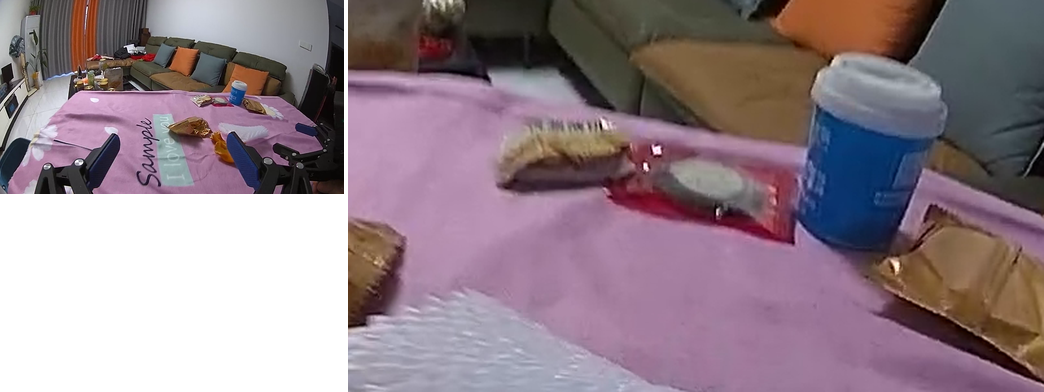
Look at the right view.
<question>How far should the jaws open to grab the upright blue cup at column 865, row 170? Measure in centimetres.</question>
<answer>~5.3 cm</answer>
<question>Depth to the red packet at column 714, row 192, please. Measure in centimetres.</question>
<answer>~36.0 cm</answer>
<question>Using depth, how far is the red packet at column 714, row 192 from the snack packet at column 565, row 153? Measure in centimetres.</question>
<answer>~7.0 cm</answer>
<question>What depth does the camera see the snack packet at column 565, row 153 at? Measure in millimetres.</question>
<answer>~349 mm</answer>
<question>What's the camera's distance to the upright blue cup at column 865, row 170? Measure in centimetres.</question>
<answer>~32.6 cm</answer>
